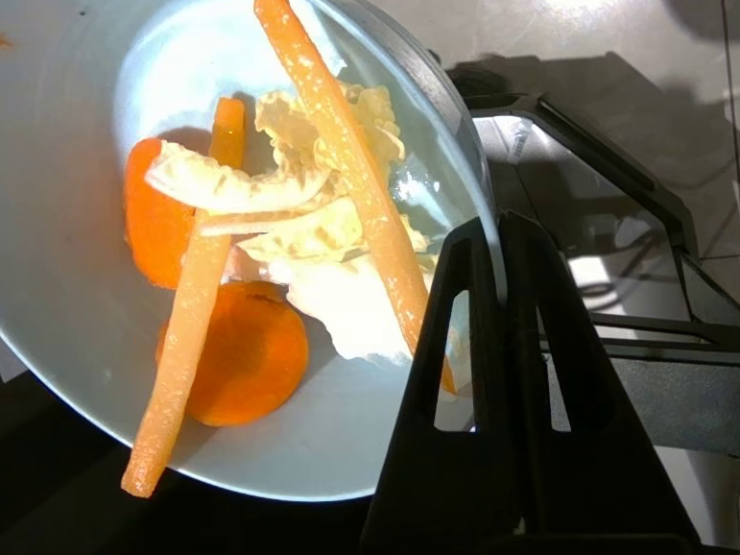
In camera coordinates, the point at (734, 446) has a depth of 0.244 meters.
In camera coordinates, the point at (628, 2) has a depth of 0.643 meters.
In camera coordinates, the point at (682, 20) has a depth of 0.625 meters.
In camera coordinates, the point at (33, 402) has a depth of 0.308 meters.
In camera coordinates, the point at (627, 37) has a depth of 0.661 meters.
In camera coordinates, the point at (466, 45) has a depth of 0.750 meters.
